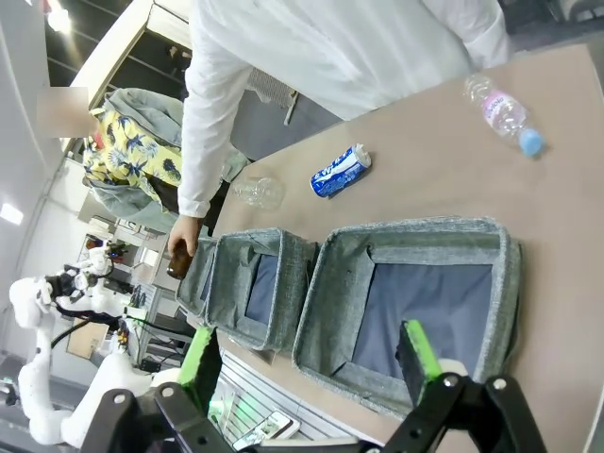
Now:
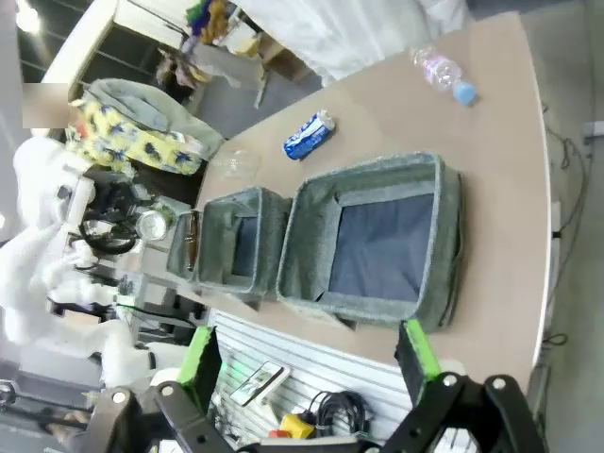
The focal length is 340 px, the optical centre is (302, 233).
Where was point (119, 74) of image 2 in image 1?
[148, 80]
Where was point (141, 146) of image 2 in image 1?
[159, 162]
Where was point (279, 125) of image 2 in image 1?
[308, 153]
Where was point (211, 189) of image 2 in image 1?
[230, 217]
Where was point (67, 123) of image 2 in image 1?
[88, 133]
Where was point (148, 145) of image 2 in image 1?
[167, 162]
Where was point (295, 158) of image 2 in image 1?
[324, 195]
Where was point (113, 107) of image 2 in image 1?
[132, 118]
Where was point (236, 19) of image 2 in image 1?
hidden
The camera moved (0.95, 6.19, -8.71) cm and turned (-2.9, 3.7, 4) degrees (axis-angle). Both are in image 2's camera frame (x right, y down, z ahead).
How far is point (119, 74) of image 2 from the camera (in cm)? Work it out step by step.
Same point in image 1: (148, 80)
Lens distortion: too large to triangulate
Depth ≈ 505.5 cm
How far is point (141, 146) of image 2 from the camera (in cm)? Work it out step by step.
Same point in image 1: (159, 162)
Lens distortion: too large to triangulate
Depth ≈ 124.7 cm
